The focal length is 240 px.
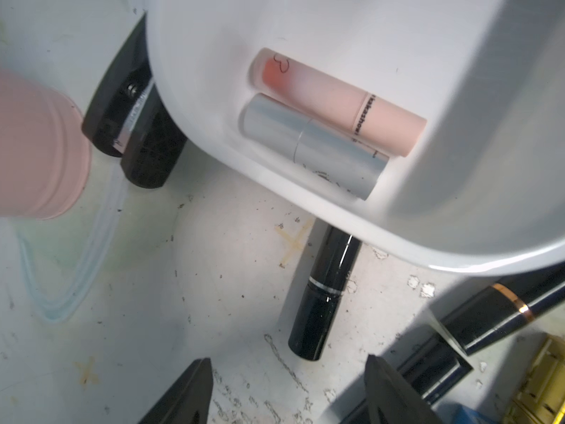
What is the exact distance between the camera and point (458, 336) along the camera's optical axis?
0.114 metres

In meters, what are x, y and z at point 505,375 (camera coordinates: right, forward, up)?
(0.120, 0.119, -0.082)

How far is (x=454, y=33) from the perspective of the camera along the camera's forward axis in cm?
12.8

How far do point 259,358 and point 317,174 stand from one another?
0.116 metres

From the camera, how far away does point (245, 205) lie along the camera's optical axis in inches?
6.13

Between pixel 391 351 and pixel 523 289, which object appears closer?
pixel 523 289

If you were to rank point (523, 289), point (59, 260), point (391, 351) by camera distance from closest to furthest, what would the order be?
point (523, 289), point (391, 351), point (59, 260)

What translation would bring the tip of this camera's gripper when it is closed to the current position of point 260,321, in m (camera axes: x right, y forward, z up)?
(-0.017, 0.059, -0.011)

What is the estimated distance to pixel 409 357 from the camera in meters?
0.126

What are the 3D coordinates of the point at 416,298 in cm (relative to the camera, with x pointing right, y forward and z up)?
(7.6, 13.0, -4.6)

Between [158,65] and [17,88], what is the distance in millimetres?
115

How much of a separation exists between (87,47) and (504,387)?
0.336m

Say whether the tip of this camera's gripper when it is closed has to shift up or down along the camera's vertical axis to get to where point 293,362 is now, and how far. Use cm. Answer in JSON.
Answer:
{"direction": "down", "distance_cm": 3.3}

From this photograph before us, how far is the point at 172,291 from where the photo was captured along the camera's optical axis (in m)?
0.166

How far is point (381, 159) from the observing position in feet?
0.391

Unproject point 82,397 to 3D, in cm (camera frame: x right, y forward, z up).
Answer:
(-15.7, 18.1, -13.6)

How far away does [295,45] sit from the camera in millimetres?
148

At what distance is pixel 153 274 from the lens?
0.556ft

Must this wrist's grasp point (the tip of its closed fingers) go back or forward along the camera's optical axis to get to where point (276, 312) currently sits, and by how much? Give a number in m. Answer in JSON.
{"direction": "forward", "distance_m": 0.057}

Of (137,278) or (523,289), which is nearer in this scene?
(523,289)

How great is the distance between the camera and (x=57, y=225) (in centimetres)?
19.0

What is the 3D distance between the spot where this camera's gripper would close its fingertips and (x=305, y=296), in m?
0.042

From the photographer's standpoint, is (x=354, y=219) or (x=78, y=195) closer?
(x=354, y=219)

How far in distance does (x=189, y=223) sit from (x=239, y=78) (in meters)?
0.090

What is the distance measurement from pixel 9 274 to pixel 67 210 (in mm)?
85

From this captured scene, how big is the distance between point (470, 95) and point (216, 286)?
0.589 feet

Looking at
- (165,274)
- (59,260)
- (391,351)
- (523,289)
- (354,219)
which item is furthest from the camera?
(59,260)
